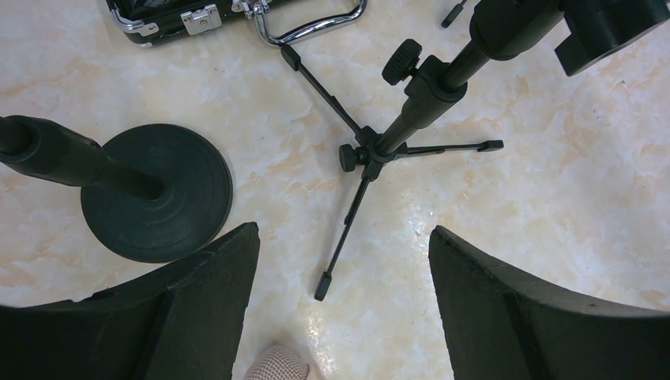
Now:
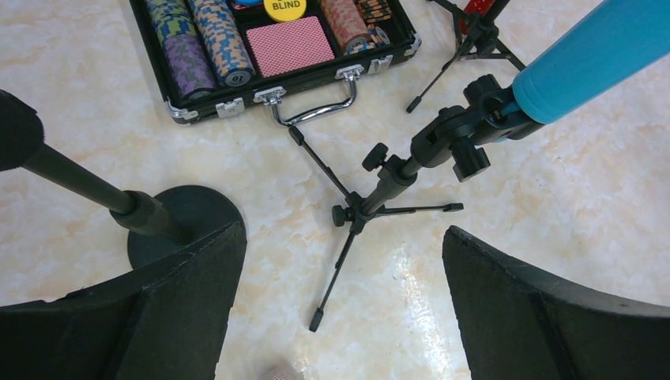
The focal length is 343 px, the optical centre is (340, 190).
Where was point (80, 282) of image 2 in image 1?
[29, 248]
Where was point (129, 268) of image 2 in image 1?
[89, 233]
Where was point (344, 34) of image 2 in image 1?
out of view
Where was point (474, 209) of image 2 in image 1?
[515, 148]
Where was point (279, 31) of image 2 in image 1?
out of view
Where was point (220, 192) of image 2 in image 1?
[196, 132]
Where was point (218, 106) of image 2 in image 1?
[184, 16]
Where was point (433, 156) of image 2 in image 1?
[520, 28]
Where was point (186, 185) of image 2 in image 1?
[152, 124]
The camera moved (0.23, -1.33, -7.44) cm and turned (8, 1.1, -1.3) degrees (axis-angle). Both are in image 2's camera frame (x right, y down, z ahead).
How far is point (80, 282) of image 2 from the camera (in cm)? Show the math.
Match in image 1: (29, 248)
Lens distortion: small
Without the rotation = (29, 248) rotated by (-8, -1.1, 1.3) degrees = (4, 293)
Disparity in x = 4 − 80 = -76 px
Pixels from centre = 4 − 340 = -336 px
Depth = (focal length × move right − pixels from centre × move ahead) ÷ disparity = (343 × 0.23 − (-336) × (-7.44)) ÷ (-76) = (78.89 − 2499.84) ÷ (-76) = -2420.95 ÷ (-76) = 31.9 cm
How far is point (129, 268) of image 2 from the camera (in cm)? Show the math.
Match in image 1: (89, 233)
Lens distortion: small
Without the rotation = (89, 233) rotated by (-8, -1.1, 1.3) degrees = (70, 278)
Disparity in x = 70 − 129 = -59 px
Pixels from centre = 70 − 340 = -270 px
Depth = (focal length × move right − pixels from centre × move ahead) ÷ disparity = (343 × 0.23 − (-270) × (-7.44)) ÷ (-59) = (78.89 − 2008.8) ÷ (-59) = -1929.91 ÷ (-59) = 32.7 cm
